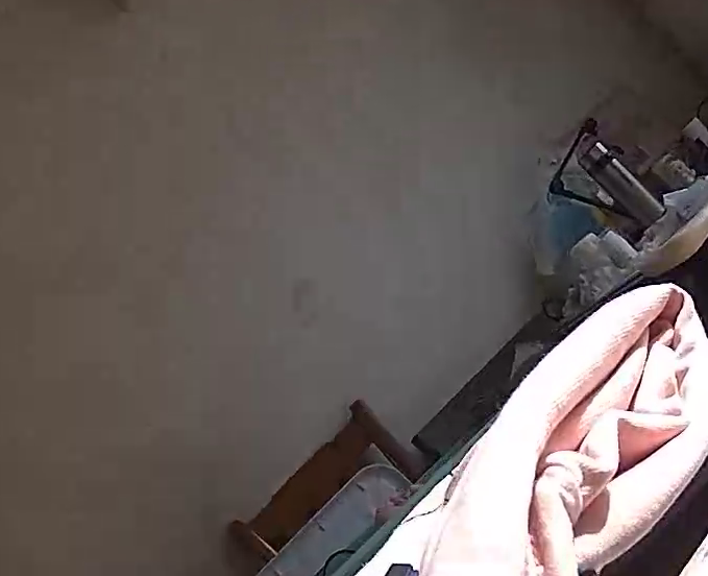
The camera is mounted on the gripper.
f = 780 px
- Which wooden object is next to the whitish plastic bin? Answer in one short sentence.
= A brown wooden piece that looks like a chair back is next to the bin.
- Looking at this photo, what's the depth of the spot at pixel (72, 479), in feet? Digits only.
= 5.6
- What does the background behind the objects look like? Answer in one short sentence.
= It is a plain, dimly lit, greyish wall.
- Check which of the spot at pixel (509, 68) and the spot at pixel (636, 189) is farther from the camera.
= spot at pixel (509, 68)
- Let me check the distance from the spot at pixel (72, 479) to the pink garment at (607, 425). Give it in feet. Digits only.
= 5.7
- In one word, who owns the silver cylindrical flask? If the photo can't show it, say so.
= Unknown
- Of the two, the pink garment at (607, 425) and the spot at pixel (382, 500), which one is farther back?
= spot at pixel (382, 500)
